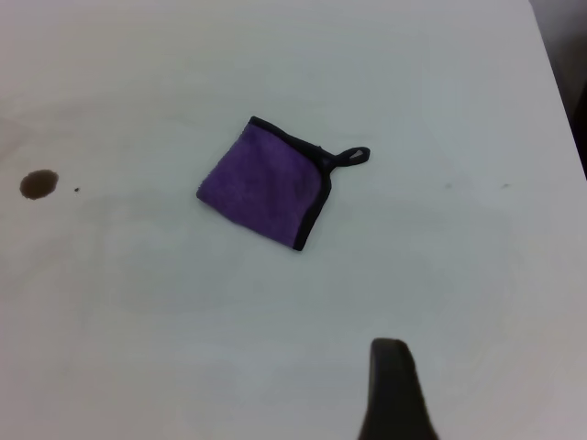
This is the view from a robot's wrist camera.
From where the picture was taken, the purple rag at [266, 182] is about 55.2 cm away.
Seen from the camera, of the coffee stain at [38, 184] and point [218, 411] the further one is the coffee stain at [38, 184].
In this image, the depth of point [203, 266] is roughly 51.4 cm.
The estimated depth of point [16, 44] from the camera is 65.3 cm.
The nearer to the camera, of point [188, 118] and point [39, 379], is point [39, 379].
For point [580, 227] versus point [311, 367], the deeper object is point [580, 227].
